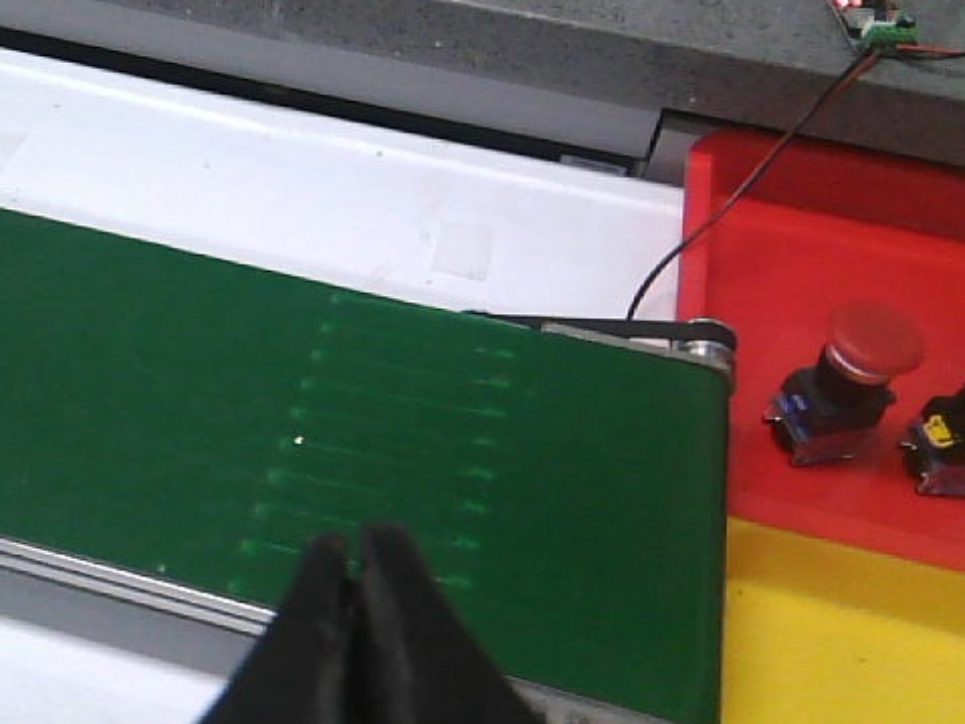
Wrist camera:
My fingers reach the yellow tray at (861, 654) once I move 19.9 cm to the right, 18.3 cm down and 22.2 cm forward.
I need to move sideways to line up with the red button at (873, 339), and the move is 21.0 cm to the right.
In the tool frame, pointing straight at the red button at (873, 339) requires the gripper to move down.
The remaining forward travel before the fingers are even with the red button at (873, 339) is 27.5 cm.
